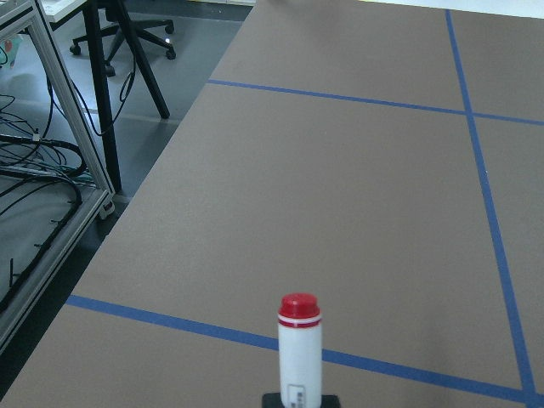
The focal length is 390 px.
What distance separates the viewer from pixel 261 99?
0.594 metres

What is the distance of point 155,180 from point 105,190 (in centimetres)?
112.0

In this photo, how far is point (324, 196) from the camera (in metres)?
0.461

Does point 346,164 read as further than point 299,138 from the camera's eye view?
No

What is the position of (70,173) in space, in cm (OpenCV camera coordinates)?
(-76.8, -12.1, 149.9)

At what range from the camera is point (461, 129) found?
0.549 meters

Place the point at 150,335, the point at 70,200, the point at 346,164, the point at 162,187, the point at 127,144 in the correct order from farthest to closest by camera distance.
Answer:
the point at 127,144 → the point at 70,200 → the point at 346,164 → the point at 162,187 → the point at 150,335

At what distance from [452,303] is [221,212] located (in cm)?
25.3

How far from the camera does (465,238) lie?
422 millimetres

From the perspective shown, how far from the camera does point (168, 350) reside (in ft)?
1.108

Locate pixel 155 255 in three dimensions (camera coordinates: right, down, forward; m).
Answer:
(-0.119, 0.051, 0.403)

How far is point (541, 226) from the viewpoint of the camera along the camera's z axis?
1.422 ft

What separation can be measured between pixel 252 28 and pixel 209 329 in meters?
0.606

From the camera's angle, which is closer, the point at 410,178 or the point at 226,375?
the point at 226,375

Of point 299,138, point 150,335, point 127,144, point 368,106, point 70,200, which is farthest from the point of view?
point 127,144

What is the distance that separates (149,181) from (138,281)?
5.52 inches

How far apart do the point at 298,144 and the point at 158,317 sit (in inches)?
11.13

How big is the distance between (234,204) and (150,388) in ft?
0.683

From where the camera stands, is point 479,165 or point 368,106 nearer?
point 479,165

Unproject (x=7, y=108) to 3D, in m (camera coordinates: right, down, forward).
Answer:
(-1.336, -0.491, 1.982)

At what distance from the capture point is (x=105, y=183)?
1.473m

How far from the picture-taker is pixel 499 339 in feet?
1.136

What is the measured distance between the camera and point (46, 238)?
52.24 inches
